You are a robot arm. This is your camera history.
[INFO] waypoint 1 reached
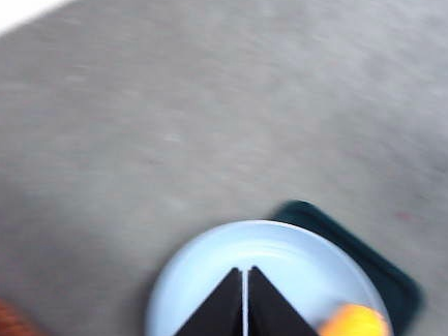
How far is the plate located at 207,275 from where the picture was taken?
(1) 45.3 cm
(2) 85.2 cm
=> 1
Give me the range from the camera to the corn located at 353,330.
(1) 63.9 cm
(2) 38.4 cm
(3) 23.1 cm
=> 2
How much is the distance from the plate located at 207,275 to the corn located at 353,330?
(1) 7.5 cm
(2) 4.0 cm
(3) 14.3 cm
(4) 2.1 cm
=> 3
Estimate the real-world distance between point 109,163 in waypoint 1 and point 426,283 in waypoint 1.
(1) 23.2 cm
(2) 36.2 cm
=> 2
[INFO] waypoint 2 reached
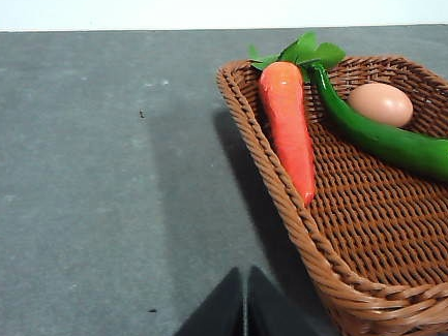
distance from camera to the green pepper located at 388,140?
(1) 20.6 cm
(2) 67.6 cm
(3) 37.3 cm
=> 3
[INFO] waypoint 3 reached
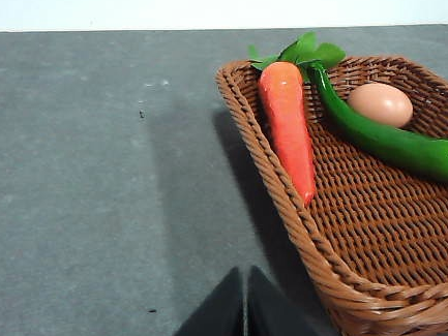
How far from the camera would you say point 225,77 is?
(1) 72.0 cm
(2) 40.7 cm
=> 2
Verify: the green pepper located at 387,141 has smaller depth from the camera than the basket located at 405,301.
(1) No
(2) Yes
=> 1
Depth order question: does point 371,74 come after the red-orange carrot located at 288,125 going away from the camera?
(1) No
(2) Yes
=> 2
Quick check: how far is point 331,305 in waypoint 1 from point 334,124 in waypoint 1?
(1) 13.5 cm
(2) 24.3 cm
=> 2
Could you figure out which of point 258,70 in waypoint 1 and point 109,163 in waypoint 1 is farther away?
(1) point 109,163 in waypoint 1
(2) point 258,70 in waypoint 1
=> 2
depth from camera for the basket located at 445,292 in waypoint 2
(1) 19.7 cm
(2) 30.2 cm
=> 1
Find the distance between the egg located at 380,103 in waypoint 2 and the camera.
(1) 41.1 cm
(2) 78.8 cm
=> 1
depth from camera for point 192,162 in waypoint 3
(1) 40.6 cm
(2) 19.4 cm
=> 1
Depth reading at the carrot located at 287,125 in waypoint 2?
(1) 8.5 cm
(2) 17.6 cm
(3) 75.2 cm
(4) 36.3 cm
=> 4
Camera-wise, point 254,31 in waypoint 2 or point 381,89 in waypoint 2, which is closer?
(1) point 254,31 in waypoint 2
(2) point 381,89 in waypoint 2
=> 2
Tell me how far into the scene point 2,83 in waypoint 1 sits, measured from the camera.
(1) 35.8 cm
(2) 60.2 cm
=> 2
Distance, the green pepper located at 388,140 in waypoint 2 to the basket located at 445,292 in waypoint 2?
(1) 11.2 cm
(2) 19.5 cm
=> 2
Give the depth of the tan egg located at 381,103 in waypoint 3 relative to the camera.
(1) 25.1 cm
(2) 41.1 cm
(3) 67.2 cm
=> 2
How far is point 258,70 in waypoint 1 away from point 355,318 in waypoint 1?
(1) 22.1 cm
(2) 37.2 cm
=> 2
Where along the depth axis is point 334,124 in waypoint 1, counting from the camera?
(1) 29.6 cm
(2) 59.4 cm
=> 2
